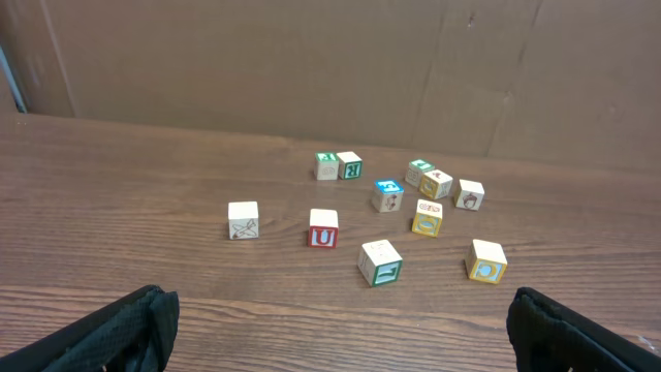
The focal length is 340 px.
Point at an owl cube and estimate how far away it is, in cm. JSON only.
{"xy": [485, 257], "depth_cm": 32.9}
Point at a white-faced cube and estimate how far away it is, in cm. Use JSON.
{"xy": [242, 211], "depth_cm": 35.3}
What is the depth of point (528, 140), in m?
0.619
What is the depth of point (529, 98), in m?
0.580
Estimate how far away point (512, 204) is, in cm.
48.5
